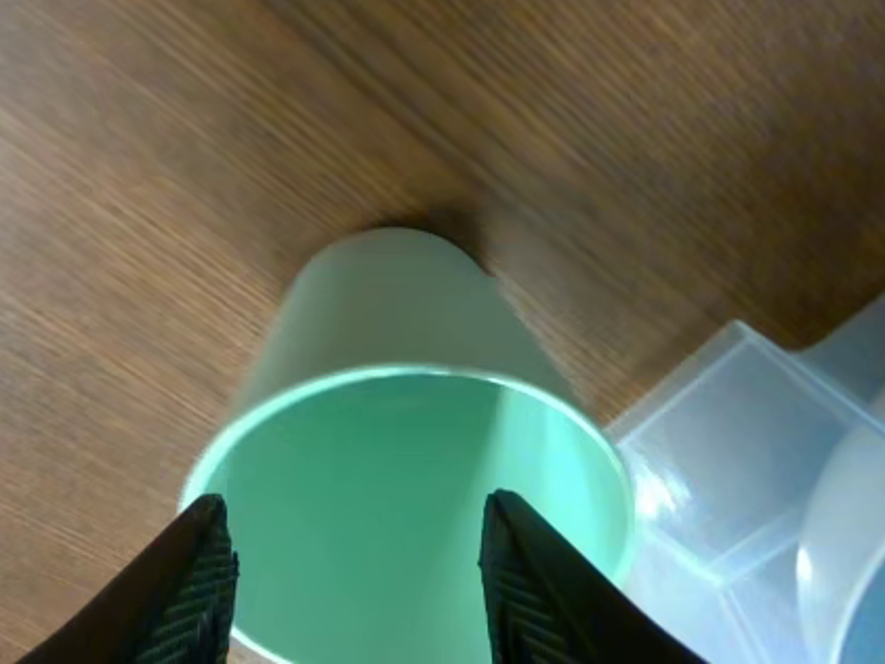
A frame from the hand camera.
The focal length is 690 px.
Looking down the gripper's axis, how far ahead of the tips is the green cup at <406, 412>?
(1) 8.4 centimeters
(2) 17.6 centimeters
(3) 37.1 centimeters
1
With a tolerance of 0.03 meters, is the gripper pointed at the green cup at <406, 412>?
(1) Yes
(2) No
2
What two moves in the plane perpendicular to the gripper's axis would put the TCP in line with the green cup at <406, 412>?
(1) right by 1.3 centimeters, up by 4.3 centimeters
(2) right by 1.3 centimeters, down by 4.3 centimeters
2
